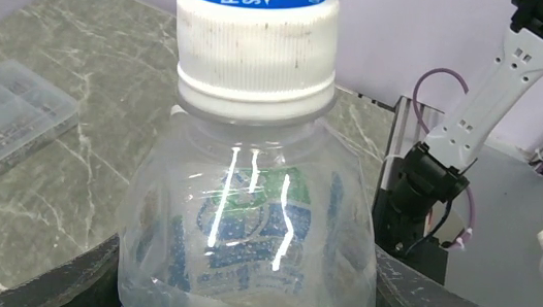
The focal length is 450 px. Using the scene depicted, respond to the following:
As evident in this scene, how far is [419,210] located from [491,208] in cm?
18.8

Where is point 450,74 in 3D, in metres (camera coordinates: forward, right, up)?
(0.861, 0.342, 0.150)

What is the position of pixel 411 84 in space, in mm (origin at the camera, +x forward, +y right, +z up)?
(897, 278, 136)

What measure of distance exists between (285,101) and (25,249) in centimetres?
53.8

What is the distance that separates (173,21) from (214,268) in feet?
2.902

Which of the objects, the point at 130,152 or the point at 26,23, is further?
the point at 26,23

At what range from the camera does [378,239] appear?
2.164ft

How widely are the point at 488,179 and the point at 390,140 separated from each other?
192 millimetres

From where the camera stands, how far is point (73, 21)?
2.688ft

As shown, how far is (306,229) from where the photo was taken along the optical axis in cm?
8.5

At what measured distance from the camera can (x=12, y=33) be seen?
75.8cm

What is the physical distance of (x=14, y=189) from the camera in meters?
0.565

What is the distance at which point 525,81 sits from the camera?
469 millimetres

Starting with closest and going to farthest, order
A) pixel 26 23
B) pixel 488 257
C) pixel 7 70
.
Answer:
pixel 7 70
pixel 488 257
pixel 26 23

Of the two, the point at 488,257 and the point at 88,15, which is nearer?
the point at 488,257

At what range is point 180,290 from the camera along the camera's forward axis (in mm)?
82

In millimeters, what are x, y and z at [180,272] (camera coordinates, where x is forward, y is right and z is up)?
(83, -17, -22)

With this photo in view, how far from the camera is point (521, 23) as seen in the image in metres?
0.446

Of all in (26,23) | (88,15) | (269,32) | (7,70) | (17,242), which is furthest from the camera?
(88,15)

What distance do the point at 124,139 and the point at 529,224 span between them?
685mm

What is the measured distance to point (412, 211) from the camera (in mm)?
669

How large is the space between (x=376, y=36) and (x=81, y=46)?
53.7 centimetres
